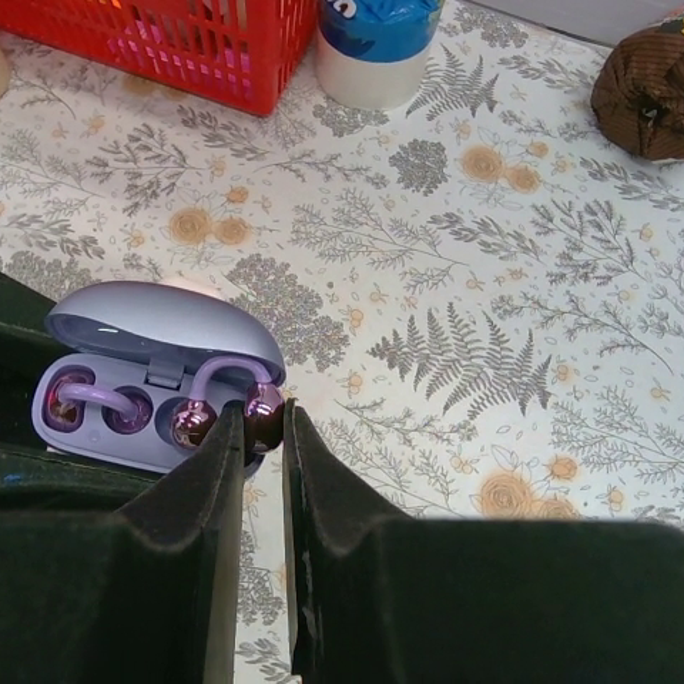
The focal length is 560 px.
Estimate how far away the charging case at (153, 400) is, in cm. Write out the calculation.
Actual size ≈ 4.8 cm
Edge pixels: (139, 468), (178, 289)
Apparent size = √((178 − 139)² + (468 − 289)²) = 183 px
Depth = focal length × actual size ÷ apparent size = 560 × 4.8 ÷ 183 = 14.7 cm
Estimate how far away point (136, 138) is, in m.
0.563
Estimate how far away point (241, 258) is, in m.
0.520
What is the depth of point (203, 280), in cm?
51.5
